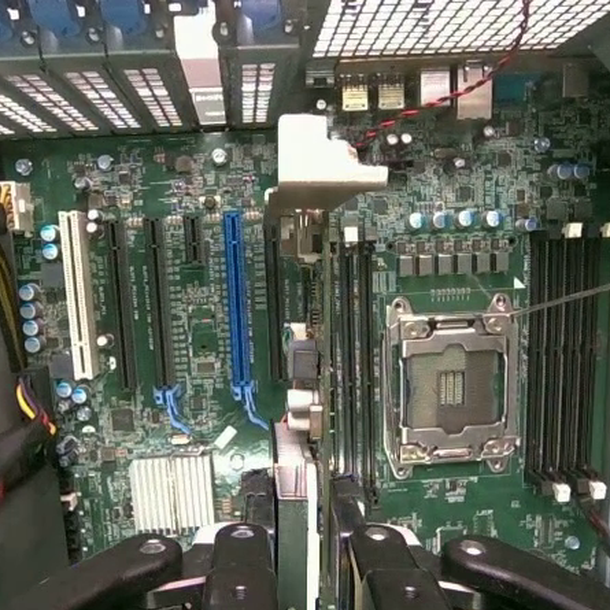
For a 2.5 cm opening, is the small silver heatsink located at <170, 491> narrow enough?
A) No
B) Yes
A) No
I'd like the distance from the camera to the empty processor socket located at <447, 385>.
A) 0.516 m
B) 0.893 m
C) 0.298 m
C) 0.298 m
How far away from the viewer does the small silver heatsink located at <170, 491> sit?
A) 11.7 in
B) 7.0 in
A) 11.7 in
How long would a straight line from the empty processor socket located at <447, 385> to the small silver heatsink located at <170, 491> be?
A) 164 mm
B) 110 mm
A) 164 mm
